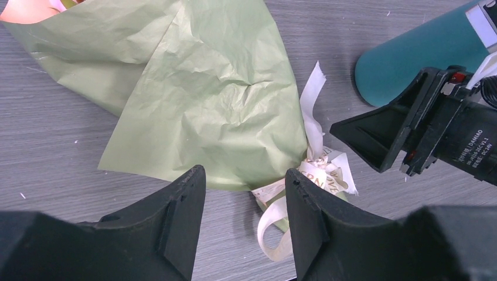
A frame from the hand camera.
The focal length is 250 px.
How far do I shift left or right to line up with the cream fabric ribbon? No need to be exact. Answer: 86 mm right
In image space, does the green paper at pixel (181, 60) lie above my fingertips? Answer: yes
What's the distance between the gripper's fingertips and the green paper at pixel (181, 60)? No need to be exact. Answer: 115 mm
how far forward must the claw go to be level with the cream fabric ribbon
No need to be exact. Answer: 71 mm
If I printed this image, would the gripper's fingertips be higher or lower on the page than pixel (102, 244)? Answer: higher
